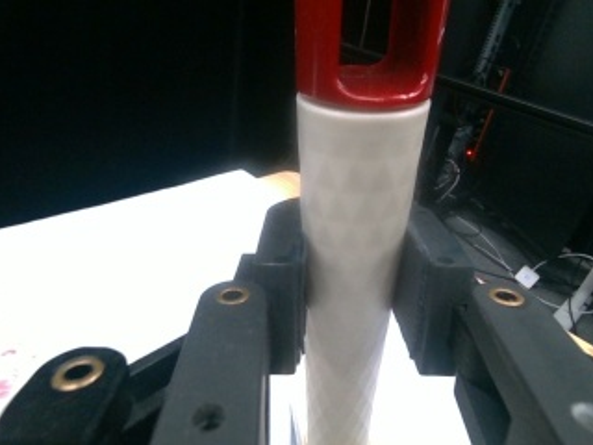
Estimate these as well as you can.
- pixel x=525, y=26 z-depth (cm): 151.7
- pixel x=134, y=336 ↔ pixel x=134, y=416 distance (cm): 27.0
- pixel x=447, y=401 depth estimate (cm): 29.3
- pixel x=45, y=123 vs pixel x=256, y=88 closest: pixel x=45, y=123
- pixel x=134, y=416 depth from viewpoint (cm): 6.2
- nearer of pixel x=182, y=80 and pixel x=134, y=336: pixel x=134, y=336
